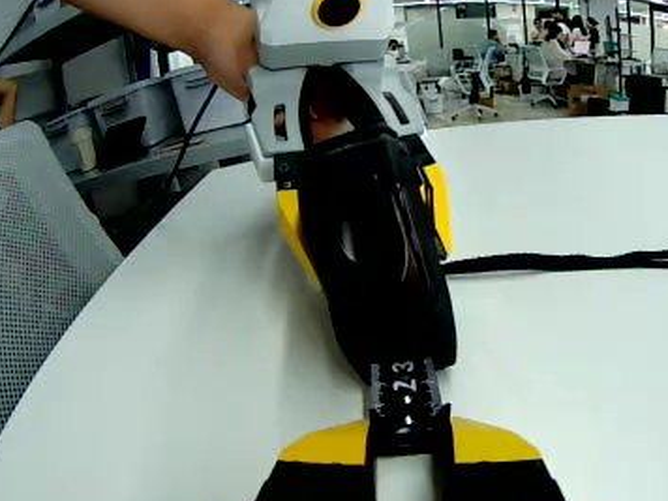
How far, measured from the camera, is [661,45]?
360.7cm

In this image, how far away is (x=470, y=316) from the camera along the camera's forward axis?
0.575 ft

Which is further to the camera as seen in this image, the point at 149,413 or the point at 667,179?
the point at 667,179

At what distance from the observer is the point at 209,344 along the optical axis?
19.6 cm

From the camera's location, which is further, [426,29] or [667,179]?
[426,29]

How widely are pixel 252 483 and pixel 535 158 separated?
38.3cm

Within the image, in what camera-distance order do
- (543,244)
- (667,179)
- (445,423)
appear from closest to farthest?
(445,423), (543,244), (667,179)

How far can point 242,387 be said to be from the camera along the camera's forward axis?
0.538 ft

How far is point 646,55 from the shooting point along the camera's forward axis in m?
3.79

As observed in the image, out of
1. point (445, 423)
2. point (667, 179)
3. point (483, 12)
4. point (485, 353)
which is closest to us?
point (445, 423)

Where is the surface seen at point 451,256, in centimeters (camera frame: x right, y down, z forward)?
(6.9, 0.4, 22.6)

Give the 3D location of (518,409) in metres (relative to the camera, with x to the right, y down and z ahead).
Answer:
(0.063, 0.058, 0.122)

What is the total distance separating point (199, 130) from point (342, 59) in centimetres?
121.4

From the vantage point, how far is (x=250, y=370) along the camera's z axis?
0.17 m

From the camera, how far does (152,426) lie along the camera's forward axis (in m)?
0.15

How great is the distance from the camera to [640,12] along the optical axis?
3.77m

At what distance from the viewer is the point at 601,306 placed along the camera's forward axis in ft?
0.51

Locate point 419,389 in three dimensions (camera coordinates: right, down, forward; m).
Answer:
(0.027, 0.046, 0.123)

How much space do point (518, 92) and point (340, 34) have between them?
5.48 metres

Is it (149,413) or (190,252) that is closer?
(149,413)

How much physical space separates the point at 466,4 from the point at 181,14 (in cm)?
610.5

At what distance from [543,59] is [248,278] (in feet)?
16.94

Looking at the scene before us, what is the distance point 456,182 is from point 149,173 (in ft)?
3.32
